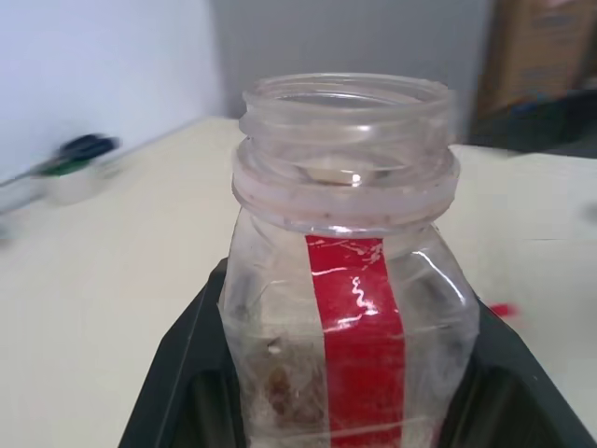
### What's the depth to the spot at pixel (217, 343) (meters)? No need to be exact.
0.06

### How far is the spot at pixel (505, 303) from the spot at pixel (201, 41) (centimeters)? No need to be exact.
78

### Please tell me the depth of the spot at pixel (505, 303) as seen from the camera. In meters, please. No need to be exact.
0.30

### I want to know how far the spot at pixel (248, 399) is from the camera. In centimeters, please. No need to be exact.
6

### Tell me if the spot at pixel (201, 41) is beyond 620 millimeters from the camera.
Yep

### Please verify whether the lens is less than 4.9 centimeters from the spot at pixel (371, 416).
Nope

